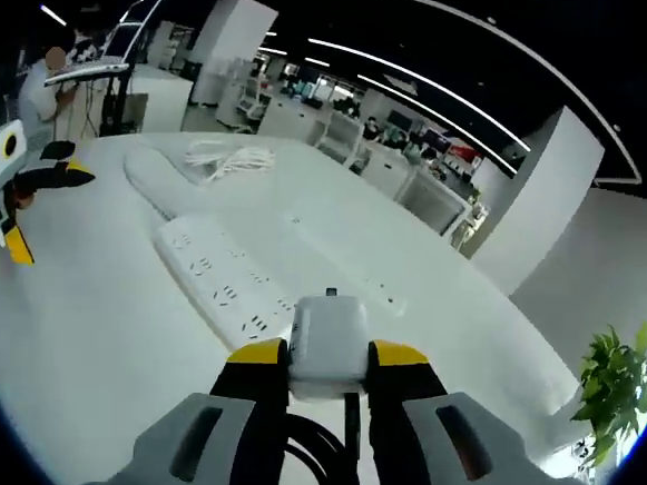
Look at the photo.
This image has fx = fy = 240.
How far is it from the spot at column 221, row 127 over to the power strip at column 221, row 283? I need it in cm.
364.7
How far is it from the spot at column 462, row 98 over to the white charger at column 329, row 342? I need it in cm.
475.4
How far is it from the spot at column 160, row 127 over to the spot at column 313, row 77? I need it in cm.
381.0
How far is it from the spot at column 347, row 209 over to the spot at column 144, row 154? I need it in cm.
53.4
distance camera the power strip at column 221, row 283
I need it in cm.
23.6
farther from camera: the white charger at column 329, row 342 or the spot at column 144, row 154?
spot at column 144, row 154
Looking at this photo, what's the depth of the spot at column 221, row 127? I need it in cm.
304.9
